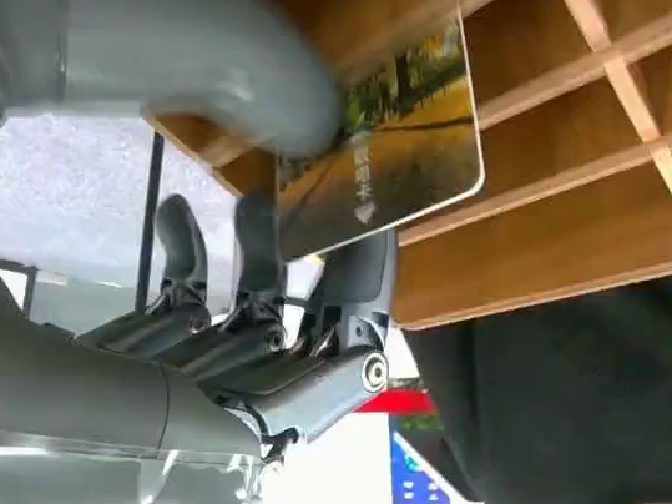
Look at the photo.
Query: Tell me the distance between the camera and pixel 81,318. Use meters.
Result: roughly 2.98 meters
Query: Quick one: depth of pixel 1,151? Use meters.
Result: roughly 1.71 meters
Query: What distance is pixel 212,227 from the camera at? Use meters.
Result: roughly 2.29 meters
